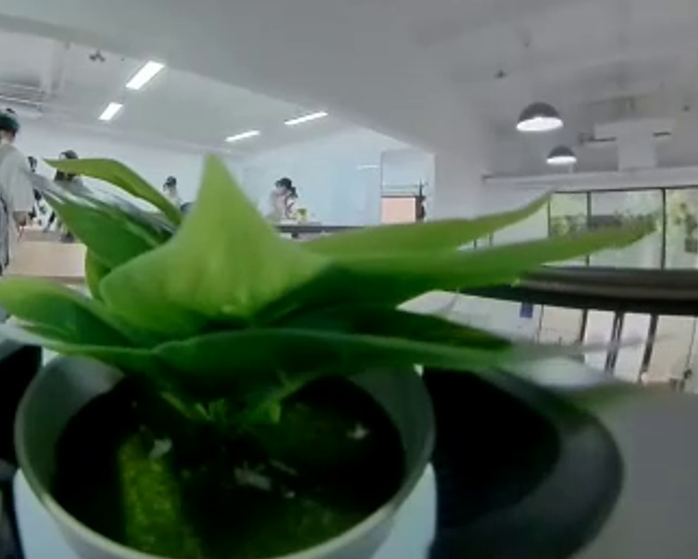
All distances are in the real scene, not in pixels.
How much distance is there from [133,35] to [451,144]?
4901mm

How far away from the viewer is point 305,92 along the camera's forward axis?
103.60 inches

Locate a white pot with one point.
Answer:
[225,555]

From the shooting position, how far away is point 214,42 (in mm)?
1811

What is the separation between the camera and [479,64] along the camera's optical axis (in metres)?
4.38

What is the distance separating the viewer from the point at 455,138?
5269 millimetres

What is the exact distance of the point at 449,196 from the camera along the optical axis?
590.7 cm

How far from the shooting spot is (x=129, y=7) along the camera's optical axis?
1.25 meters

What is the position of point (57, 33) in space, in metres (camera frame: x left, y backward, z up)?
(1.629, -1.022, 1.387)

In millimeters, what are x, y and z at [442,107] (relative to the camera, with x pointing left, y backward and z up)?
(-1565, -4753, 2478)

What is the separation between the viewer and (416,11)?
10.703 ft

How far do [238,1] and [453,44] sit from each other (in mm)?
3289

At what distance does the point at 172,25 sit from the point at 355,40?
83.22 inches

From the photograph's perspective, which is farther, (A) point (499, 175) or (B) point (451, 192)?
(A) point (499, 175)

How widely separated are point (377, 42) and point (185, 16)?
2437mm

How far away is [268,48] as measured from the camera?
7.216 ft
